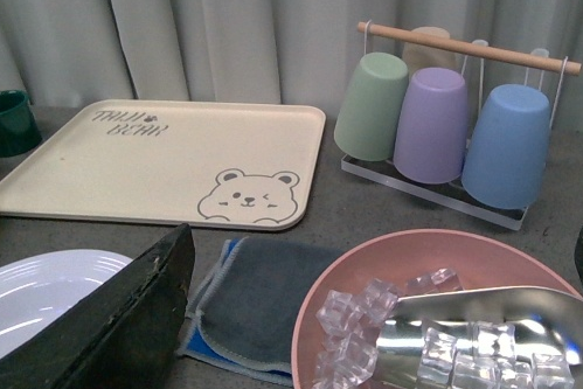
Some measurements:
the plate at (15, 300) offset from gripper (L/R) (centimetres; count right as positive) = -29.2
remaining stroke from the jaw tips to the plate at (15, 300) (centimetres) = 20.1
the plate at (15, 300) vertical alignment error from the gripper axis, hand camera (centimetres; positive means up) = -26.3
